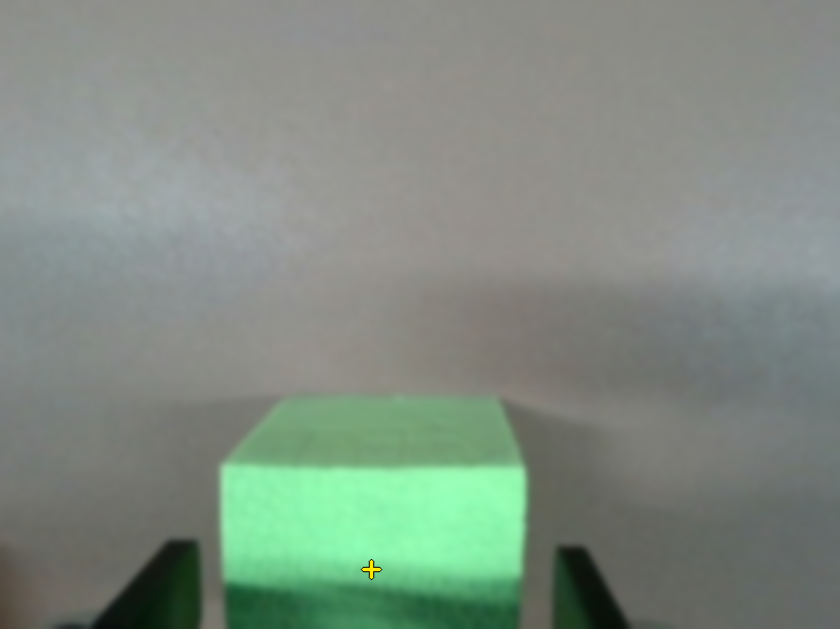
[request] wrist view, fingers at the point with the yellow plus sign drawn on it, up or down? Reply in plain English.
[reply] Judging by the wrist camera, the tool tip reaches alignment with the point with the yellow plus sign drawn on it by moving up.
